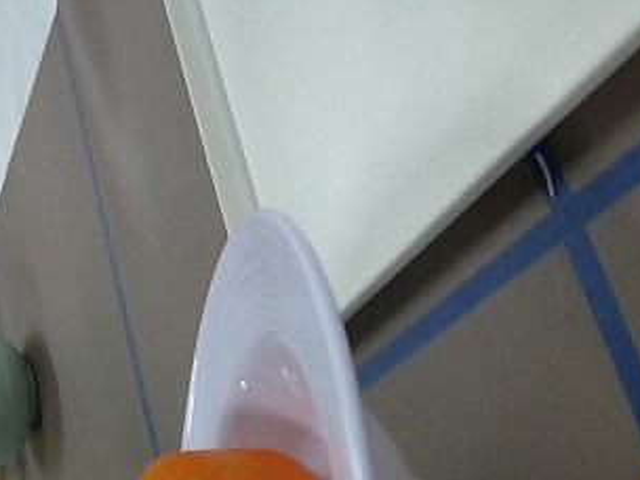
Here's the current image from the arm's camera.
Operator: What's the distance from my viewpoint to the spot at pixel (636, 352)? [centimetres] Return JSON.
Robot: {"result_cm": 26.8}
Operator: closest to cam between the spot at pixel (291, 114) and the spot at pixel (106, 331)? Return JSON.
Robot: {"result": "spot at pixel (291, 114)"}
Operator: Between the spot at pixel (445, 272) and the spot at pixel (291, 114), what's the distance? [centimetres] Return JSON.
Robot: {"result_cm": 12.3}
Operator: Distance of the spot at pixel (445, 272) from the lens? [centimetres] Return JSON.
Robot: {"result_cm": 34.0}
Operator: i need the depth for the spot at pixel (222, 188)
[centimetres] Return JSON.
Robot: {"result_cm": 47.1}
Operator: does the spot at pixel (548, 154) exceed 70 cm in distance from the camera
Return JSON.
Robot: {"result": false}
